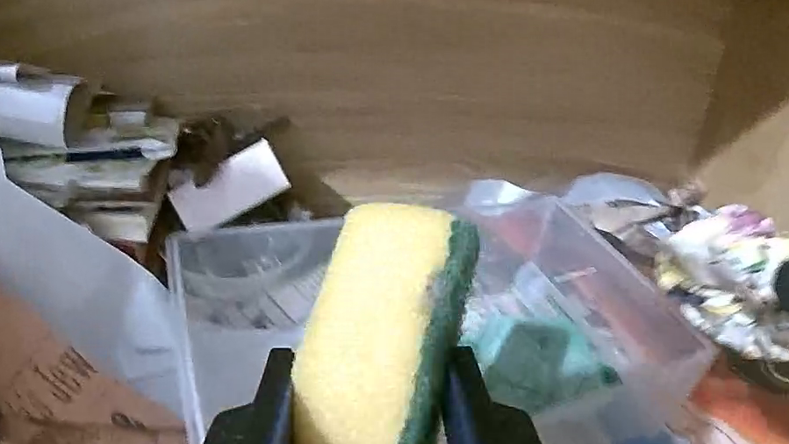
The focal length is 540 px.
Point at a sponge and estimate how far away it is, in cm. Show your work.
Position in the image: (385, 317)
Opposite edges: (305, 332), (446, 362)
Size in the image = sqrt((446 - 305)^2 + (362 - 332)^2) = 144 px
Physical size ≈ 2.9 cm
Distance = focal length * physical size / size in the image = 540 * 2.9 / 144 = 10.9 cm
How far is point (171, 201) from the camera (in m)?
0.32
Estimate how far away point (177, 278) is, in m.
0.24
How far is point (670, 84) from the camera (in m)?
0.45
